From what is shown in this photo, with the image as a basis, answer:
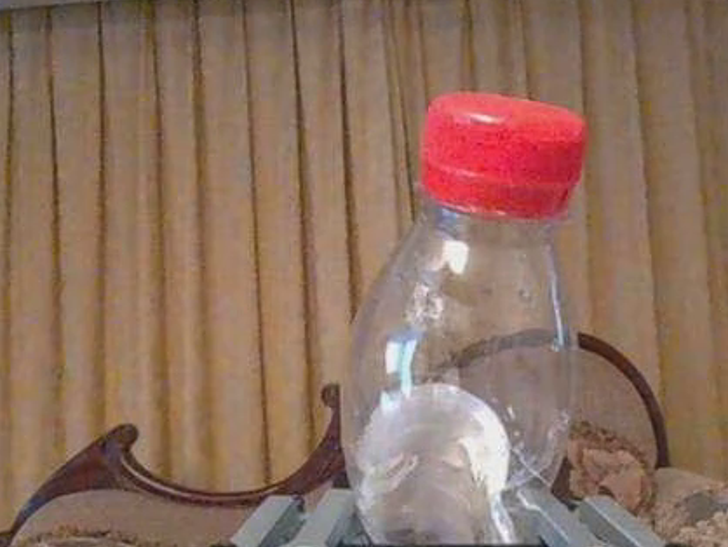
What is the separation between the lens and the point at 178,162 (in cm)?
236.4

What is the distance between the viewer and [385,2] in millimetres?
2387

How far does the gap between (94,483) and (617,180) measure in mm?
1814

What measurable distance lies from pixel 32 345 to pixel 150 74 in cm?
101.5

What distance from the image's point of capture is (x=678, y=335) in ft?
7.050

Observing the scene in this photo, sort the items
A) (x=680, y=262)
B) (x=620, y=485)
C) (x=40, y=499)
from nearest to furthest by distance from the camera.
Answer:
(x=620, y=485), (x=40, y=499), (x=680, y=262)

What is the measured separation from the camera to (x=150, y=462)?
2.196 meters

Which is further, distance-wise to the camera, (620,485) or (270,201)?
(270,201)

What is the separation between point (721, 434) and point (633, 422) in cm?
73.0

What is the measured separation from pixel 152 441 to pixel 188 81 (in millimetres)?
1224

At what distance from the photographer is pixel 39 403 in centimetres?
231.3

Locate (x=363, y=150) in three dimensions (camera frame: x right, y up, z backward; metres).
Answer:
(0.001, 0.401, -2.288)

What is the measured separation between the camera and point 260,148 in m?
2.349

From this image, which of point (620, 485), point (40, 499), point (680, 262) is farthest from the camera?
point (680, 262)

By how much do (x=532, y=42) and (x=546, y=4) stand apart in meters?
0.145

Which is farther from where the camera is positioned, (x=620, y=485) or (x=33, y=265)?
(x=33, y=265)

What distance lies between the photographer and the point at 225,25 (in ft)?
7.978

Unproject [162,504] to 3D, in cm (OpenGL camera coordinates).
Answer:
(-50.1, -57.7, -167.7)

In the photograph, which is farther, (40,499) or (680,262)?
(680,262)

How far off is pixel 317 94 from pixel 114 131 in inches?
28.18

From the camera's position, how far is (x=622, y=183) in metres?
2.239

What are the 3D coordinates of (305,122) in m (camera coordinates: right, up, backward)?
(-0.192, 0.502, -2.343)

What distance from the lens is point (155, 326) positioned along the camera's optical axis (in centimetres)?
228.7
